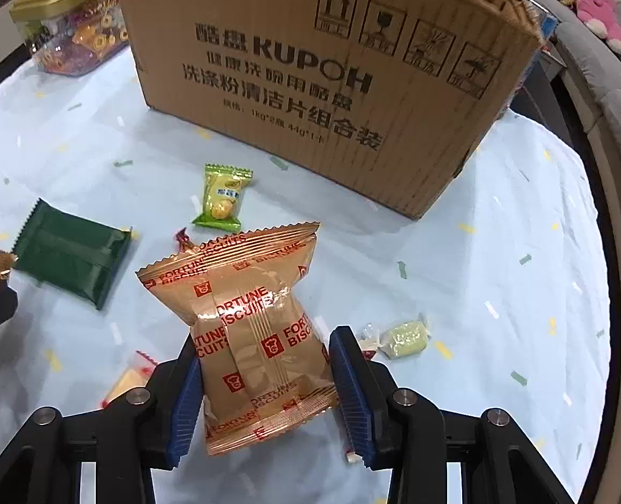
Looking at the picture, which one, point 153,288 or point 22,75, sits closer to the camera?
point 153,288

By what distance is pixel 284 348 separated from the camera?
4.04 inches

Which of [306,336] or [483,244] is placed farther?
[483,244]

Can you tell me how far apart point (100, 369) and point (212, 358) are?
0.102 meters

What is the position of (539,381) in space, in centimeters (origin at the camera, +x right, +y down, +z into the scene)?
(16.6, 9.1, 18.0)

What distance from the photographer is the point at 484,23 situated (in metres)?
0.091

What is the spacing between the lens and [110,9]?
0.223m

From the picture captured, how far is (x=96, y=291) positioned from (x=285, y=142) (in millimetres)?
149

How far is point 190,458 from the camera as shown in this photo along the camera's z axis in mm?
137

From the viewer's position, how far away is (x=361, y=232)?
0.208 metres

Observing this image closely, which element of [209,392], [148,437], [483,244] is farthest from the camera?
[483,244]

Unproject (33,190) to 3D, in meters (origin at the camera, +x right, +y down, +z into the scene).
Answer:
(-0.210, -0.047, 0.184)

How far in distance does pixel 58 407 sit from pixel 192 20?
0.234 m

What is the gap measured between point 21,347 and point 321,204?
21.8 centimetres

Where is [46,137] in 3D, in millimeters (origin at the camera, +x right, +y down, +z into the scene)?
(-228, -102, 206)

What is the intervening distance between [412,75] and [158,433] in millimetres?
160

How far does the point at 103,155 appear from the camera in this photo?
20.5 cm

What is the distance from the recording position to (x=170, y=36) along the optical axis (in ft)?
0.509

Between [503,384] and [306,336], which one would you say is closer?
[306,336]

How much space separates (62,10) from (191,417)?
337 millimetres

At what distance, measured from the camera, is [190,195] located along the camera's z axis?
0.201 meters

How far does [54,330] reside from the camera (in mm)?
149

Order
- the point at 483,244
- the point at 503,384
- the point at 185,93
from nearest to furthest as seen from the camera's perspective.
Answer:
1. the point at 503,384
2. the point at 185,93
3. the point at 483,244
